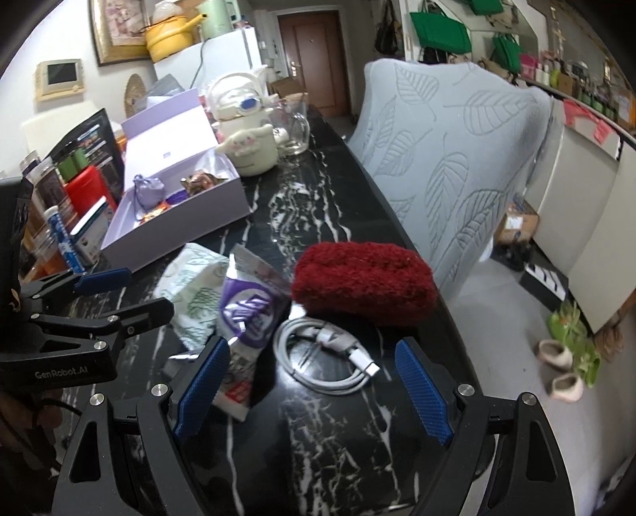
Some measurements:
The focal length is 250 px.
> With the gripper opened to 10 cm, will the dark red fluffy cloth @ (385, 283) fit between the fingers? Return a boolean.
true
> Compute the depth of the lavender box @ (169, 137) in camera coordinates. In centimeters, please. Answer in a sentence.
The camera is separated from the lavender box @ (169, 137) by 43.4 cm.
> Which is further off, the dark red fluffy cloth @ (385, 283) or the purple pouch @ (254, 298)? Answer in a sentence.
Of the dark red fluffy cloth @ (385, 283) and the purple pouch @ (254, 298), the one sitting further away is the purple pouch.
